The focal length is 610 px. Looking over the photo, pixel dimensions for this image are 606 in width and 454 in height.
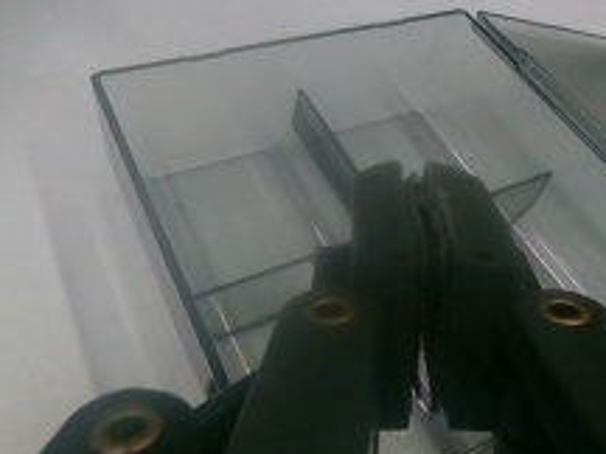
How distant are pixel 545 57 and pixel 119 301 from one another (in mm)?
209

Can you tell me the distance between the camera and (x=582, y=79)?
10.16 inches

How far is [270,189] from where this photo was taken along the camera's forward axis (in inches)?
7.91

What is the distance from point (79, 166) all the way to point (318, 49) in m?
0.084

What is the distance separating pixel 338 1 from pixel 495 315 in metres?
0.228

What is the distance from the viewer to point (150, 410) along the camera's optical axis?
63mm

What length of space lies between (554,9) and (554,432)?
285 millimetres

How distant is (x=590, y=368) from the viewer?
0.060 m

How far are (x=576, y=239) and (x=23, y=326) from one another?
0.158 m

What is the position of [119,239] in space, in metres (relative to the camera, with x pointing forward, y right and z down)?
(0.185, -0.053, 0.003)

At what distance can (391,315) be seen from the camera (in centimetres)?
7.9

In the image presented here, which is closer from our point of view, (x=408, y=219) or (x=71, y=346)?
(x=408, y=219)

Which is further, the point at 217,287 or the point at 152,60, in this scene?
the point at 152,60

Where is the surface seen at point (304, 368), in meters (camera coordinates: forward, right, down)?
(0.065, 0.000, 0.015)

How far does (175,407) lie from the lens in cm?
6.3

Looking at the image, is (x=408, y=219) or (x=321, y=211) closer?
(x=408, y=219)

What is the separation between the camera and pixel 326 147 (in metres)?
0.191

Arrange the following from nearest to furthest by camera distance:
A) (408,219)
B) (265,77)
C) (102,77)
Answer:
1. (408,219)
2. (102,77)
3. (265,77)

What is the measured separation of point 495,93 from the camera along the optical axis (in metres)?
0.195

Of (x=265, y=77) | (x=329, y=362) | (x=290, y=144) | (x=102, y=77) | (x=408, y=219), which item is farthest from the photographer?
(x=290, y=144)

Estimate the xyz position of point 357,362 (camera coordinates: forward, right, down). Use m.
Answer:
(0.065, 0.006, 0.014)

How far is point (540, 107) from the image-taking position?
0.591ft
